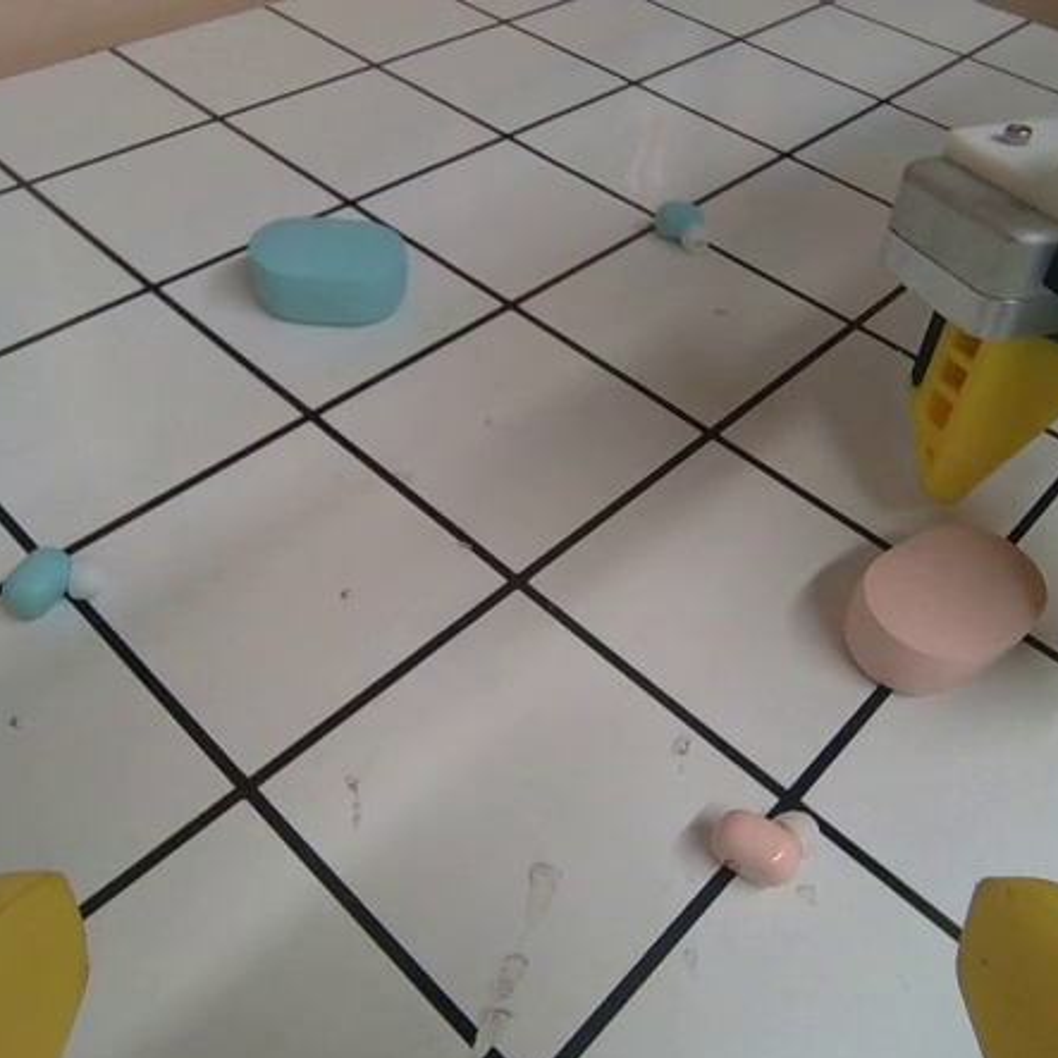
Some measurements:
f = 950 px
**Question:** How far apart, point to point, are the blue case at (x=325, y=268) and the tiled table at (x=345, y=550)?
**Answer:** Best guess: 119 mm.

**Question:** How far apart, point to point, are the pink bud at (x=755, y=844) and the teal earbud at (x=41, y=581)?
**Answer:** Best guess: 203 mm.

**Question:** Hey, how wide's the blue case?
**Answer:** Maybe 57 mm.

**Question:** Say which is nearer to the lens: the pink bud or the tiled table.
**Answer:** That would be the pink bud.

